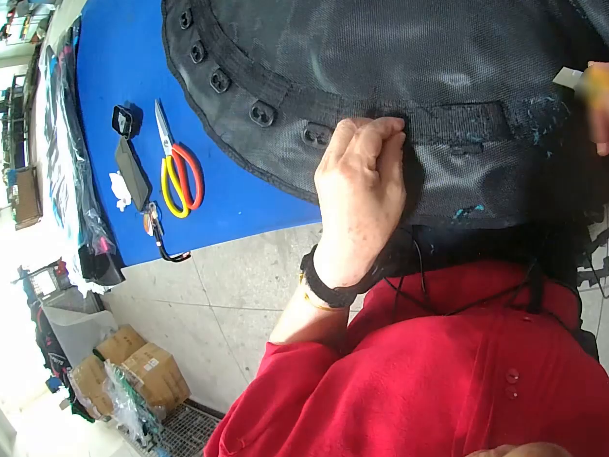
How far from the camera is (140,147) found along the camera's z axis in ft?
1.696

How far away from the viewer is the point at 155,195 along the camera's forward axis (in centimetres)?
51.9

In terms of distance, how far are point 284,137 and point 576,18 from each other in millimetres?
353

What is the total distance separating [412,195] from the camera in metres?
0.294

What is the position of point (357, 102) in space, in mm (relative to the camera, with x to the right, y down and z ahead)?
(50, -130, 284)

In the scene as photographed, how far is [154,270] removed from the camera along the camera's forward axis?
2.119 m

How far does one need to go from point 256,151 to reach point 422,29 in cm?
24.0

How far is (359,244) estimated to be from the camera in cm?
24.6

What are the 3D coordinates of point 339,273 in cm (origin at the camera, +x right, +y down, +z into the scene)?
(3.2, 4.1, 27.0)

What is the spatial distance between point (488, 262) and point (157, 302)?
2.519m

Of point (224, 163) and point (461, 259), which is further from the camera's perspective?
point (224, 163)

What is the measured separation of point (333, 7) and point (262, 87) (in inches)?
5.11

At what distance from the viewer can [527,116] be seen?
0.201 m

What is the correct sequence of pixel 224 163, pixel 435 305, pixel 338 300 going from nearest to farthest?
pixel 338 300
pixel 435 305
pixel 224 163

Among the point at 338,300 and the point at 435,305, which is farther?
the point at 435,305

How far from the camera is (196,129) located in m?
0.433

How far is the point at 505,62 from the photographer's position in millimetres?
197

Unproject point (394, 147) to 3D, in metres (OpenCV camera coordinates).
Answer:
(0.078, -0.073, 0.252)

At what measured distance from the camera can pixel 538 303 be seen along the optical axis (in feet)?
0.891

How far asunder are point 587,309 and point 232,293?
171.8 centimetres

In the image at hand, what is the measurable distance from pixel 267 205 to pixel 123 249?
51.4 centimetres

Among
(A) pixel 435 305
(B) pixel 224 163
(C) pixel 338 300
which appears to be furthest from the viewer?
(B) pixel 224 163
